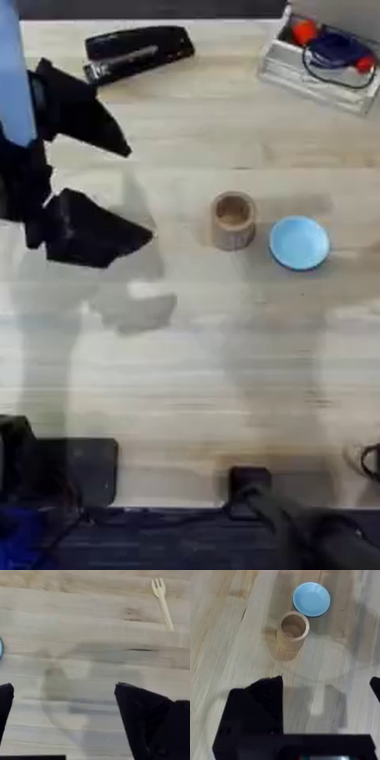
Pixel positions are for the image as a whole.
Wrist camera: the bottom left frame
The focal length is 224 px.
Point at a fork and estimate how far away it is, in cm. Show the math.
Pixel: (162, 600)
Endpoints: (156, 578), (173, 631)
Span in the image = √((173 − 156)² + (631 − 578)²) = 56 px
Physical span ≈ 11.3 cm
Depth = focal length × physical span / span in the image = 224 × 11.3 / 56 = 45.2 cm
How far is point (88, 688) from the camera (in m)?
0.47
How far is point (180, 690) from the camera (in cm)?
47.4
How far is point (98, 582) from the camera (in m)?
0.46
